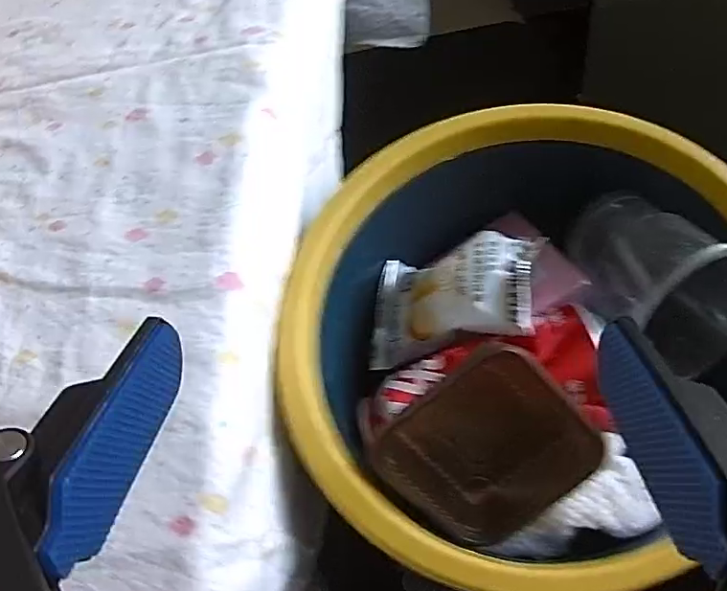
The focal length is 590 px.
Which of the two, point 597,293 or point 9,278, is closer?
point 9,278

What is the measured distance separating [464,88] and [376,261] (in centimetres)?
97.0

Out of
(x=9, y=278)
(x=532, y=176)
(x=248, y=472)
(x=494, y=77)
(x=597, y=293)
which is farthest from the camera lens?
(x=494, y=77)

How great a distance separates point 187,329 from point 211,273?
22 millimetres

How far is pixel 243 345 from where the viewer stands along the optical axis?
196 millimetres

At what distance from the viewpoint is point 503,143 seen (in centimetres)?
28.8

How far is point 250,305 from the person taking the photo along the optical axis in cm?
20.5

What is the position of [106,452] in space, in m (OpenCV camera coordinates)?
(-0.041, 0.027, 0.086)

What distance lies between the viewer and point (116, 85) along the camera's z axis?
265mm

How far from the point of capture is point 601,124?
27.0 centimetres

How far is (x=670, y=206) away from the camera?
270mm

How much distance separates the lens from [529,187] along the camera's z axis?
30.7 centimetres

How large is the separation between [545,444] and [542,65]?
1.132 m

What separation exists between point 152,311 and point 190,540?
0.267 ft

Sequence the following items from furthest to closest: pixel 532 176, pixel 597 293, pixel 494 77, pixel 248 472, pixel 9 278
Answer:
pixel 494 77
pixel 532 176
pixel 597 293
pixel 9 278
pixel 248 472

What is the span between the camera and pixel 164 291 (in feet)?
0.666

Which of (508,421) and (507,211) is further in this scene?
(507,211)

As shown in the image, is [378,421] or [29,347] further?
[378,421]

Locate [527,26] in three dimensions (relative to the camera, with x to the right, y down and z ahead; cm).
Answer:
(37.1, -59.4, 118.5)

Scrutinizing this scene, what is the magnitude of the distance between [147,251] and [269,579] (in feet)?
0.416

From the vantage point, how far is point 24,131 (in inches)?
10.22

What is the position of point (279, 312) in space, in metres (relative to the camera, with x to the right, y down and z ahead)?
(-0.034, 0.007, 0.236)

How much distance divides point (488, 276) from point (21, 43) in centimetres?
31.6
